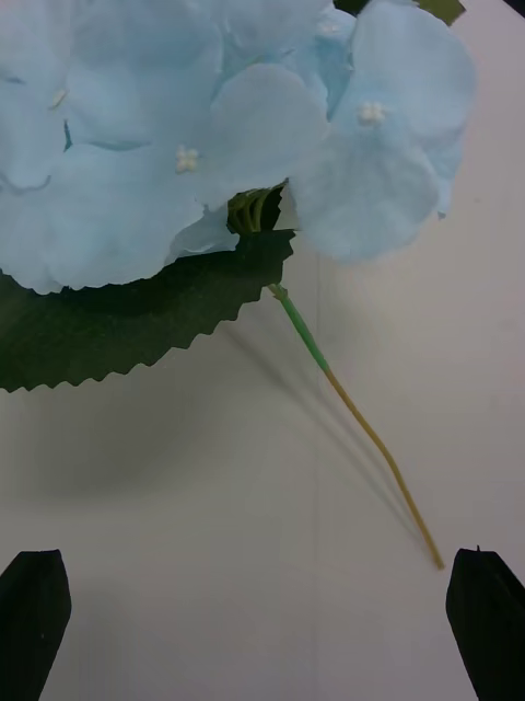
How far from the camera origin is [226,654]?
0.169m

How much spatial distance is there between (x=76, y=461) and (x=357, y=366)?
138 mm

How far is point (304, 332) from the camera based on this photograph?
202 millimetres

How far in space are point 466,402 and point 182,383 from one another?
180mm

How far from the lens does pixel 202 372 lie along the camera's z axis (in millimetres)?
180

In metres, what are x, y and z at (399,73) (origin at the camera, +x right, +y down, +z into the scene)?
(0.035, -0.070, 0.108)

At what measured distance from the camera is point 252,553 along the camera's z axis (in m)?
0.180

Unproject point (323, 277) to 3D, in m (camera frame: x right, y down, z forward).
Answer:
(0.032, -0.037, 0.218)

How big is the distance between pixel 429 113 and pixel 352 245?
38mm

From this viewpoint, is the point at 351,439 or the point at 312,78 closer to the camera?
the point at 312,78

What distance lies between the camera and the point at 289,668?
0.593 ft

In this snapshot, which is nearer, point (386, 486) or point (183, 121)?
point (183, 121)

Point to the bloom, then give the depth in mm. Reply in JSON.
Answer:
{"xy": [209, 133], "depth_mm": 94}

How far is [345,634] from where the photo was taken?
0.196 metres

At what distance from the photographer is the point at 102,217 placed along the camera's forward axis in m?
0.091

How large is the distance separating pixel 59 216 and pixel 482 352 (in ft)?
0.860

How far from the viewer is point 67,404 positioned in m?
0.153
